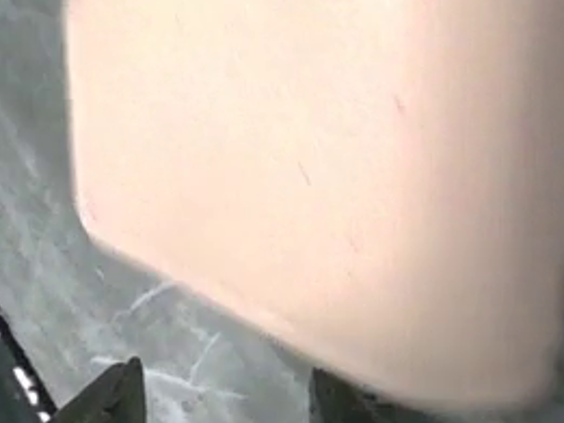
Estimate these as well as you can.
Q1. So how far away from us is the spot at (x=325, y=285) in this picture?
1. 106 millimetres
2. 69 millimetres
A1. 1. 106 millimetres

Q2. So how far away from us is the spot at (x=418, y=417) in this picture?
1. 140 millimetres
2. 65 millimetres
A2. 1. 140 millimetres

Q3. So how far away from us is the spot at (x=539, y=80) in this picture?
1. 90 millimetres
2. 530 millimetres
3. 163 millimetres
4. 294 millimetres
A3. 1. 90 millimetres

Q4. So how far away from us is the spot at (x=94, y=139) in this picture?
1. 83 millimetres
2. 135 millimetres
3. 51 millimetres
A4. 2. 135 millimetres

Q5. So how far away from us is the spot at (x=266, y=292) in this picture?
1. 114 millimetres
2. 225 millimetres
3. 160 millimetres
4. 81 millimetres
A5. 1. 114 millimetres

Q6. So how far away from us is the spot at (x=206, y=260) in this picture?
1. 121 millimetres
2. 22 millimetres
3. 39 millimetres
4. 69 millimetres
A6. 1. 121 millimetres

